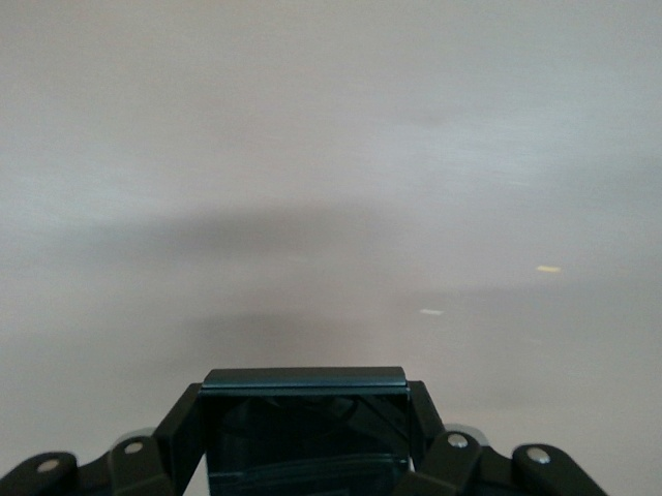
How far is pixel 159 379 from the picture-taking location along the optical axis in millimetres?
291

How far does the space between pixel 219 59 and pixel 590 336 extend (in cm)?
30.8

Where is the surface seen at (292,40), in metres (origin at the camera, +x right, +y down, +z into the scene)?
(-0.026, -0.132, 0.251)

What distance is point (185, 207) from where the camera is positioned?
27.1 centimetres

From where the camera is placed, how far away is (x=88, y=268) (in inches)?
11.04

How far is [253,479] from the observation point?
0.450 ft

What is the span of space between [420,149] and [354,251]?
79 mm

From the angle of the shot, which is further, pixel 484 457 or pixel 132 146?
pixel 132 146

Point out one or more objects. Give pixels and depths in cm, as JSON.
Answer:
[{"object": "black phone", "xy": [305, 429], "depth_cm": 13.4}]

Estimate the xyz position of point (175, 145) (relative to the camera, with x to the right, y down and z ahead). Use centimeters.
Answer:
(-10.5, -6.9, 26.5)

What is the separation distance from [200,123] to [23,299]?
0.182m

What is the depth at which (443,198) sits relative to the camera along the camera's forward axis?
262 mm

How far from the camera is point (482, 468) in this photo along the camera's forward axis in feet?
0.332

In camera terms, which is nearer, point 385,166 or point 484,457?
point 484,457

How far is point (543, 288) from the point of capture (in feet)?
0.878

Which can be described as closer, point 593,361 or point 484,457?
point 484,457

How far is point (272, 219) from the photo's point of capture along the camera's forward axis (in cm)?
26.9

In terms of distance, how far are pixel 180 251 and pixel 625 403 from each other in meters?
0.327
